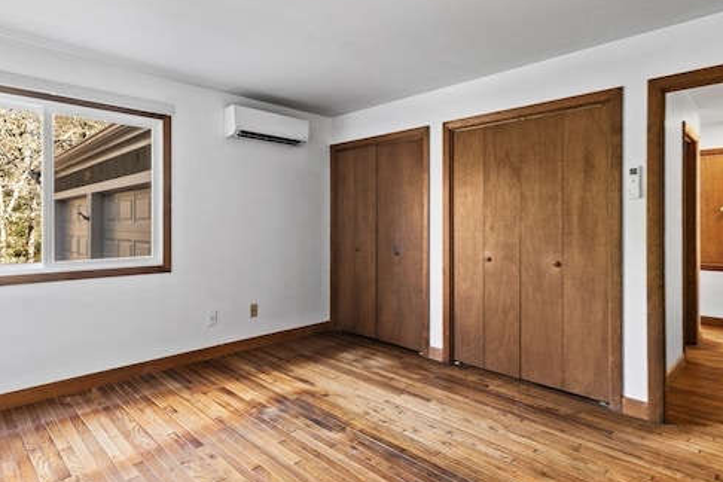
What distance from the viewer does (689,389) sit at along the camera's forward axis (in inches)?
127

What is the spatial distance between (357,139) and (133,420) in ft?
10.2

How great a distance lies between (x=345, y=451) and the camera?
7.63ft

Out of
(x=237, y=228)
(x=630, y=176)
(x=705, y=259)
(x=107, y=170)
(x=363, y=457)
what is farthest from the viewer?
(x=705, y=259)

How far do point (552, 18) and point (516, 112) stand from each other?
0.84 m

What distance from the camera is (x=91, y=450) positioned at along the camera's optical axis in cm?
232

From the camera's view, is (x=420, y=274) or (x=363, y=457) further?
(x=420, y=274)

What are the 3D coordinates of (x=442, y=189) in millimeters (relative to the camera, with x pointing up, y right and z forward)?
(445, 691, 3734)

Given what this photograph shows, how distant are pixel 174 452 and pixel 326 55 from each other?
8.55ft

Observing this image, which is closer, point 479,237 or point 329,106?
point 479,237

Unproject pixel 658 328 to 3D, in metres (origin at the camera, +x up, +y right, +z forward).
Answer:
(-0.52, 1.79, 2.68)

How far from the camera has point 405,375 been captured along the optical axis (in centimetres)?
347

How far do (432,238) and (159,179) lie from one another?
2331mm

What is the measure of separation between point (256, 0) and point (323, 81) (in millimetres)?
1326

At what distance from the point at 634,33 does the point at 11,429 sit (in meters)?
4.39

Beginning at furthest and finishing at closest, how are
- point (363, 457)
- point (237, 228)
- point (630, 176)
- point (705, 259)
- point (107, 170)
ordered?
point (705, 259)
point (237, 228)
point (107, 170)
point (630, 176)
point (363, 457)

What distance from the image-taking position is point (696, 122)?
4273 mm

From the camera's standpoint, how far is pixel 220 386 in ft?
10.5

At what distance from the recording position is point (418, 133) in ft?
12.8

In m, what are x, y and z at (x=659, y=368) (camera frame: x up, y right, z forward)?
(-0.76, 1.78, 2.67)

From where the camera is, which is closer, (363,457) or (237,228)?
(363,457)

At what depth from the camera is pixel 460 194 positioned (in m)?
3.64

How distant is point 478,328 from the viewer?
357cm
